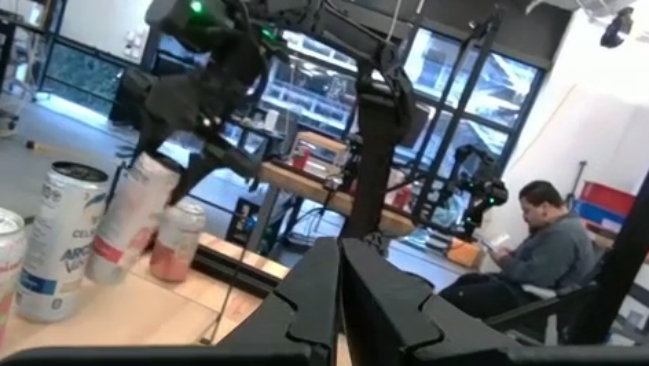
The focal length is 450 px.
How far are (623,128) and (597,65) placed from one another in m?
0.609

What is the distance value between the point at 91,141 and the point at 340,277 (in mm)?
4953

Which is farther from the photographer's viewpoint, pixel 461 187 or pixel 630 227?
pixel 461 187

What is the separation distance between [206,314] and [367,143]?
337 millimetres

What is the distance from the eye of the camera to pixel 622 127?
159.40 inches

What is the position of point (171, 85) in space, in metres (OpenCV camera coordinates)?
(-0.157, -0.099, 0.445)

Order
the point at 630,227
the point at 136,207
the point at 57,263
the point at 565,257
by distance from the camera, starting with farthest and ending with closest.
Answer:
the point at 565,257 > the point at 630,227 > the point at 136,207 > the point at 57,263

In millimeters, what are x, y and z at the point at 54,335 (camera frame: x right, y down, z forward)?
(-267, 150, 422)

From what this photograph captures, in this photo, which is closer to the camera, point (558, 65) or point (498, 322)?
point (498, 322)

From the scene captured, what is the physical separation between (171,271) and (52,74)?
16.932 ft

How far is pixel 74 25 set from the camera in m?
4.683

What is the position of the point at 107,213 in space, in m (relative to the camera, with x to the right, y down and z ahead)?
(-0.253, 0.036, 0.504)

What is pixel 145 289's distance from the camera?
0.568 metres

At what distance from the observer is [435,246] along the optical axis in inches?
147.53

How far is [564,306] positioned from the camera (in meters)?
0.720

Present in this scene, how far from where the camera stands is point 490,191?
2.462 meters

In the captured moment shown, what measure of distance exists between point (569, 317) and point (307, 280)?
0.795m

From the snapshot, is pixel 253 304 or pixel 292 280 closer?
pixel 292 280

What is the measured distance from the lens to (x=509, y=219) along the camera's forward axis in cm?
382.4

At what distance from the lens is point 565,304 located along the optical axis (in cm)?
72.0

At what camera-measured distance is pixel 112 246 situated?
1.654 ft

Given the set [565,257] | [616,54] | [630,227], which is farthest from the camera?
[616,54]

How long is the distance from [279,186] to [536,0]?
11.730 ft
